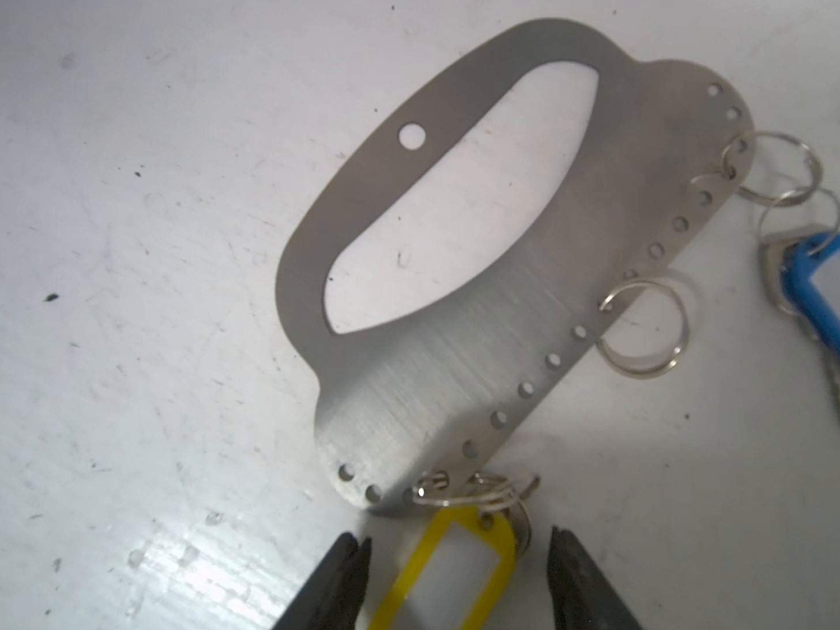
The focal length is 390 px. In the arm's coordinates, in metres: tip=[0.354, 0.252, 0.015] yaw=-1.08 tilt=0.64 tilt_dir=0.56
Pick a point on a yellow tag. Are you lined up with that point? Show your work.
Yellow tag: at (443, 596)
Spot straight below the gripper: (451, 548)
Gap right in the image ≈ -0.003 m
Gap up in the image ≈ -0.011 m
Image right, in the arm's axes = (cos(yaw), sin(yaw)) = (cos(-1.08), sin(-1.08)) = (0.471, -0.882)
Image up, in the arm's axes = (-sin(yaw), cos(yaw)) = (0.882, 0.471)
Move = gap right × image right + gap up × image up = -0.003 × (0.471, -0.882) + (-0.011) × (0.882, 0.471) = (-0.011, -0.003) m
Target = tip + move = (0.354, 0.252) + (-0.011, -0.003) = (0.343, 0.249) m
Distance to move = √((-0.011)² + (-0.003)²) = 0.011 m
Lined up (within 0.02 m)? 0.011 < 0.02, so yes
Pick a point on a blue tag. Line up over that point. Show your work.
Blue tag: at (839, 285)
Spot straight below the gripper: (451, 548)
Gap right in the image ≈ 0.105 m
Gap up in the image ≈ 0.062 m
Image right, in the arm's axes = (cos(yaw), sin(yaw)) = (cos(-1.08), sin(-1.08)) = (0.471, -0.882)
Image up, in the arm's axes = (-sin(yaw), cos(yaw)) = (0.882, 0.471)
Move = gap right × image right + gap up × image up = 0.105 × (0.471, -0.882) + 0.062 × (0.882, 0.471) = (0.104, -0.063) m
Target = tip + move = (0.354, 0.252) + (0.104, -0.063) = (0.458, 0.189) m
Distance to move = √(0.104² + (-0.063)²) = 0.122 m
Lined up to begin with (within 0.02 m)? 0.122 ≥ 0.02, so no
